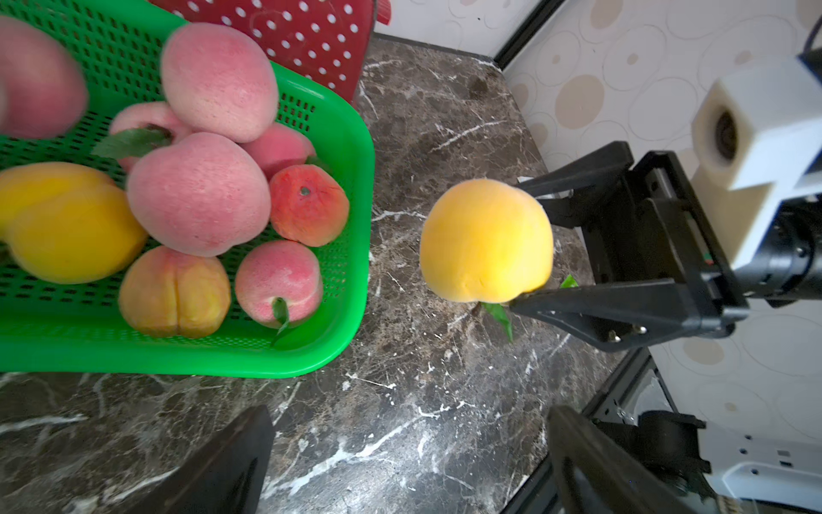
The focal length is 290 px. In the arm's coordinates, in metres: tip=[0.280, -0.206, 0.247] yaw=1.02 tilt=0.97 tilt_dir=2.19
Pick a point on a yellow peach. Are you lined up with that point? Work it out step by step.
Yellow peach: at (487, 240)
Where the gripper would land if it went straight down: (289, 397)
Offset right in the image ~ 0.047 m
Offset up in the image ~ 0.073 m
Image right, in the arm's axes = (cos(yaw), sin(yaw)) = (cos(1.02), sin(1.02)) = (0.523, 0.852)
Image up, in the arm's axes = (-sin(yaw), cos(yaw)) = (-0.852, 0.523)
Move = offset right * image right + offset up * image up = 0.047 * (0.523, 0.852) + 0.073 * (-0.852, 0.523) = (-0.038, 0.078) m
Goal = tip + move = (0.280, -0.206) + (-0.038, 0.078) = (0.242, -0.128) m
Length of the move = sqrt((-0.038)**2 + 0.078**2) = 0.087 m
Lined up (within 0.02 m)? 0.087 >= 0.02, so no
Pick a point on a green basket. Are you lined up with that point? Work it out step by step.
Green basket: at (361, 201)
Where the gripper would land if it went straight down: (289, 397)
Offset right in the image ~ 0.027 m
Offset up in the image ~ 0.168 m
Image right, in the arm's axes = (cos(yaw), sin(yaw)) = (cos(1.02), sin(1.02)) = (0.523, 0.852)
Image up, in the arm's axes = (-sin(yaw), cos(yaw)) = (-0.852, 0.523)
Move = offset right * image right + offset up * image up = 0.027 * (0.523, 0.852) + 0.168 * (-0.852, 0.523) = (-0.129, 0.111) m
Goal = tip + move = (0.280, -0.206) + (-0.129, 0.111) = (0.151, -0.095) m
Length of the move = sqrt((-0.129)**2 + 0.111**2) = 0.170 m
Lined up (within 0.02 m)? 0.170 >= 0.02, so no
